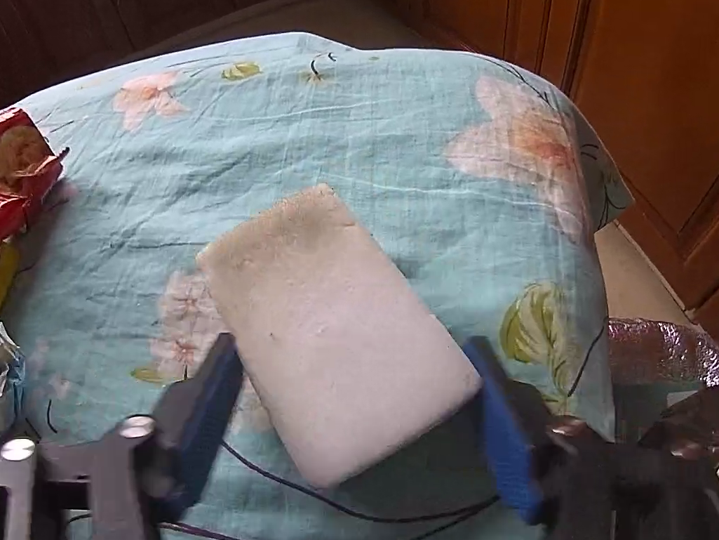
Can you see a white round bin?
No.
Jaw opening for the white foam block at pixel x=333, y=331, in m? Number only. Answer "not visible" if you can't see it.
0.047
